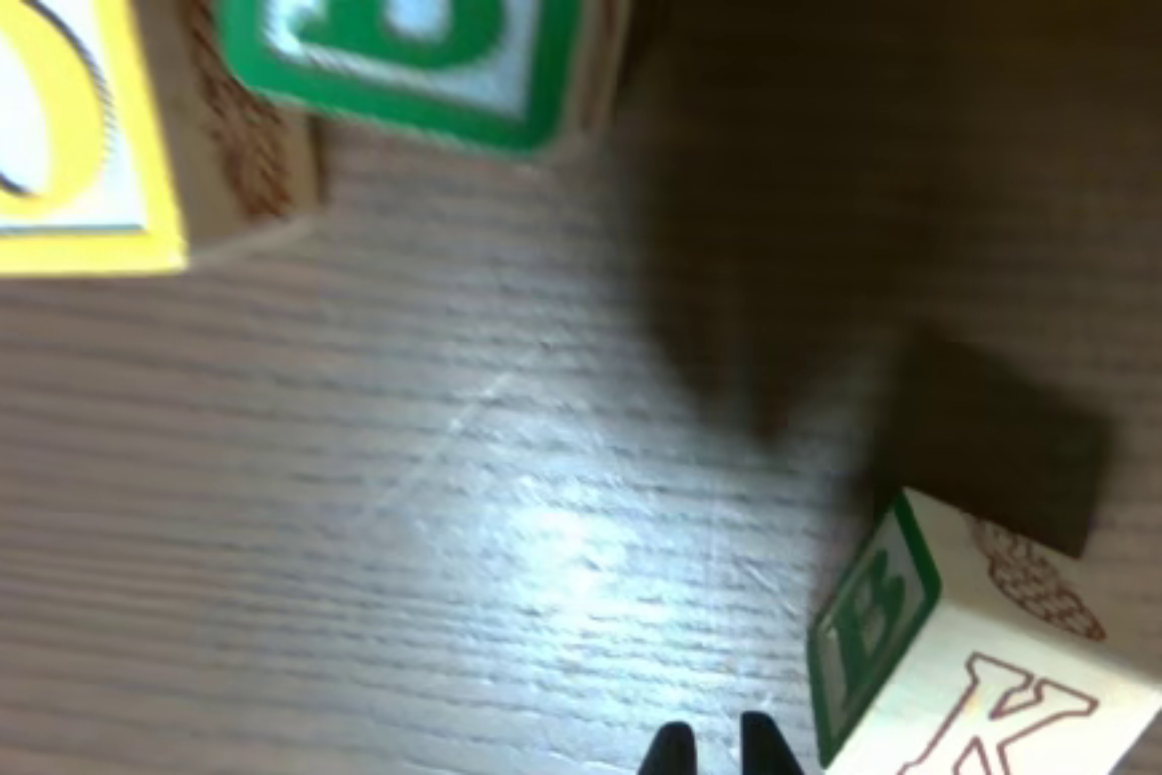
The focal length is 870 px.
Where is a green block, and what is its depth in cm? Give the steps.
Pixel: (450, 68)
Edges: (239, 77), (575, 77)
Apparent size = 575 - 239 = 336 px
Physical size ≈ 2.9 cm
Distance = focal length · physical size / apparent size = 870 · 2.9 / 336 = 7.5 cm
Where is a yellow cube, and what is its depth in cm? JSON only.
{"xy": [65, 145], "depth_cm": 7.8}
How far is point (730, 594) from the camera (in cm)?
12.8
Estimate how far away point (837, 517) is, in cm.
12.2
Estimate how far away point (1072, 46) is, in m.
0.10
